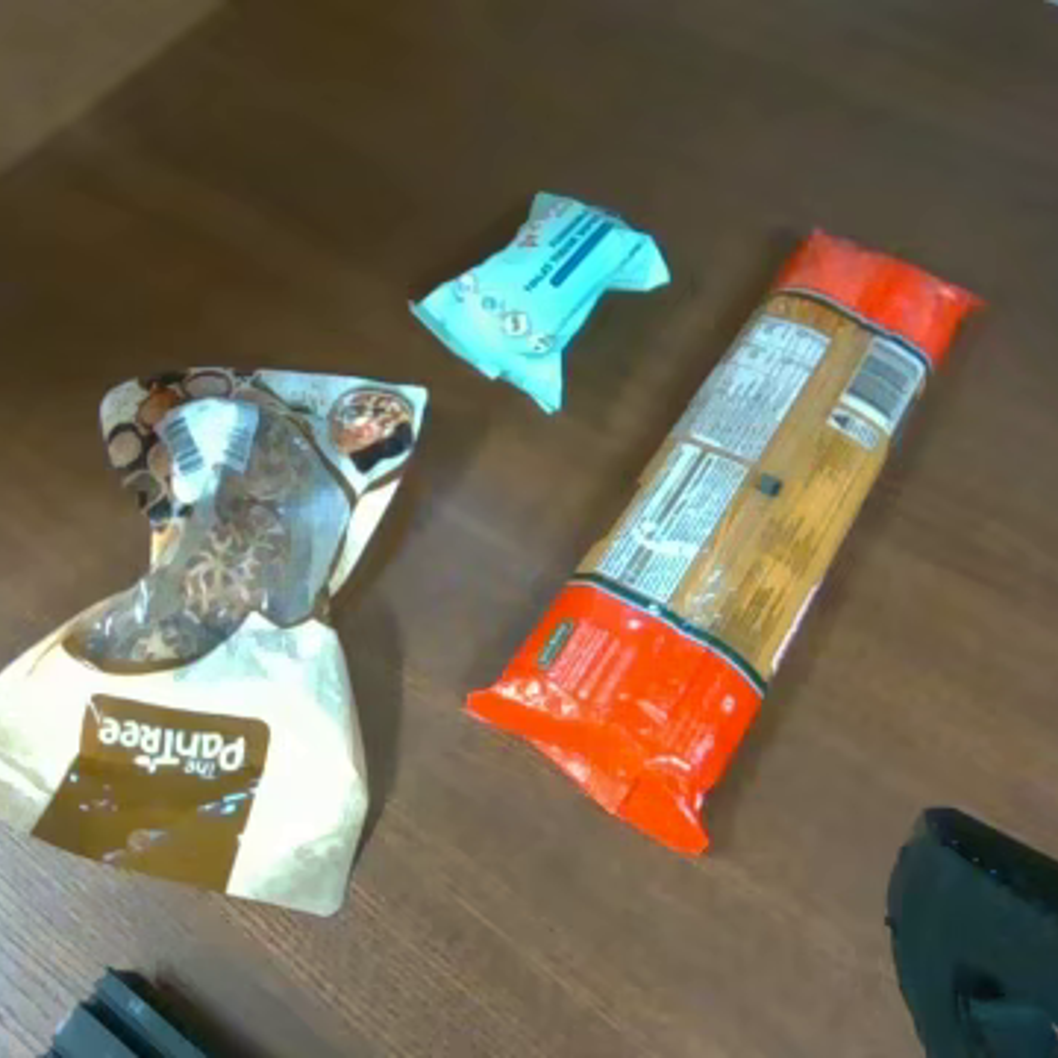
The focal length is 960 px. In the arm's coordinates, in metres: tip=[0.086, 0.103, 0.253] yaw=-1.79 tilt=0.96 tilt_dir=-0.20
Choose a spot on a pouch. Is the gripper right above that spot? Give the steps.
Pouch: pixel (213, 662)
Spot straight below the gripper: (449, 1003)
Offset right in the picture ≈ -0.088 m
Offset up in the picture ≈ 0.113 m
Picture right, in the arm's axes = (cos(yaw), sin(yaw)) = (cos(-1.79), sin(-1.79)) = (-0.217, -0.976)
Picture up, in the arm's axes = (-sin(yaw), cos(yaw)) = (0.976, -0.217)
Move = offset right * picture right + offset up * picture up = -0.088 * (-0.217, -0.976) + 0.113 * (0.976, -0.217) = (0.129, 0.061) m
Target = tip + move = (0.086, 0.103) + (0.129, 0.061) = (0.215, 0.164) m
Distance to move = sqrt(0.129^2 + 0.061^2) = 0.143 m
Lined up (within 0.02 m)? 0.143 >= 0.02, so no
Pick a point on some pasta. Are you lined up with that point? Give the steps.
Pasta: pixel (742, 530)
Spot straight below the gripper: (449, 1003)
Offset right in the picture ≈ 0.117 m
Offset up in the picture ≈ 0.168 m
Picture right, in the arm's axes = (cos(yaw), sin(yaw)) = (cos(-1.79), sin(-1.79)) = (-0.217, -0.976)
Picture up, in the arm's axes = (-sin(yaw), cos(yaw)) = (0.976, -0.217)
Move = offset right * picture right + offset up * picture up = 0.117 * (-0.217, -0.976) + 0.168 * (0.976, -0.217) = (0.139, -0.151) m
Target = tip + move = (0.086, 0.103) + (0.139, -0.151) = (0.225, -0.048) m
Distance to move = sqrt(0.139^2 + (-0.151)^2) = 0.205 m
Lined up (within 0.02 m)? 0.205 >= 0.02, so no
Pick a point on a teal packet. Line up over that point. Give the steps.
Teal packet: pixel (542, 289)
Spot straight below the gripper: (449, 1003)
Offset right in the picture ≈ 0.043 m
Offset up in the picture ≈ 0.286 m
Picture right, in the arm's axes = (cos(yaw), sin(yaw)) = (cos(-1.79), sin(-1.79)) = (-0.217, -0.976)
Picture up, in the arm's axes = (-sin(yaw), cos(yaw)) = (0.976, -0.217)
Move = offset right * picture right + offset up * picture up = 0.043 * (-0.217, -0.976) + 0.286 * (0.976, -0.217) = (0.270, -0.104) m
Target = tip + move = (0.086, 0.103) + (0.270, -0.104) = (0.356, -0.001) m
Distance to move = sqrt(0.270^2 + (-0.104)^2) = 0.289 m
Lined up to begin with (within 0.02 m)? 0.289 >= 0.02, so no
